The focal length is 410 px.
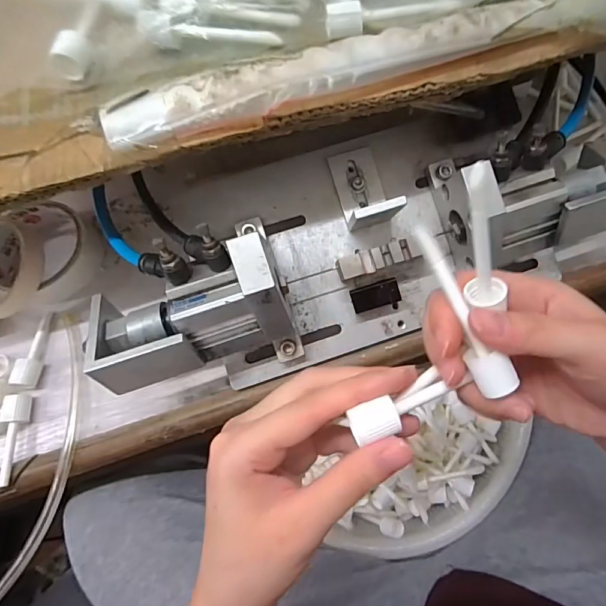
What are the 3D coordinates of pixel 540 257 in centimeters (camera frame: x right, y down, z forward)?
(19.7, -3.8, 31.5)

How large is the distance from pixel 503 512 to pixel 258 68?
0.46 metres

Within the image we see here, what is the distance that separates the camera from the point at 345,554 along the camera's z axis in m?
0.43

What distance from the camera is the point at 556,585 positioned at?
0.36 meters

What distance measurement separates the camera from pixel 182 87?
225mm

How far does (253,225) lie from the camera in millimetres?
303

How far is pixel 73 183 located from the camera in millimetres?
239

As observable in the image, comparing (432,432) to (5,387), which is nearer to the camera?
(5,387)

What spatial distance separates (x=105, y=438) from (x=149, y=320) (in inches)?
4.61

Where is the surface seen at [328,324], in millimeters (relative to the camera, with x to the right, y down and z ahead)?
(22, 16, 323)

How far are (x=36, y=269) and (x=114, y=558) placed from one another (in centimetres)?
25.0

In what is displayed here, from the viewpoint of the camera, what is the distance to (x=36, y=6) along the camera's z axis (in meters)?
0.28

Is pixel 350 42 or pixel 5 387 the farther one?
pixel 5 387

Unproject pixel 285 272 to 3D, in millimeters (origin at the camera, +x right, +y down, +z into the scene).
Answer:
(-12, -25, 323)

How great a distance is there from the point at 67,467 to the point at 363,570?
281 mm

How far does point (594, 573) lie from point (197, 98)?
19.68 inches

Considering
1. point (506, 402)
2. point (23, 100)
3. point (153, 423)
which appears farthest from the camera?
point (153, 423)

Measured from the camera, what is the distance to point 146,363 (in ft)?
0.89

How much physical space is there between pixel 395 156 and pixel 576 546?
0.40 meters

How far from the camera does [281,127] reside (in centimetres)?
22.9

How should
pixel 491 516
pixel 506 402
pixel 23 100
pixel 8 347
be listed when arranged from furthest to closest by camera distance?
1. pixel 491 516
2. pixel 8 347
3. pixel 23 100
4. pixel 506 402

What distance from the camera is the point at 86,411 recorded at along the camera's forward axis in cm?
35.5

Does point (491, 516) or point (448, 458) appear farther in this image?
point (448, 458)
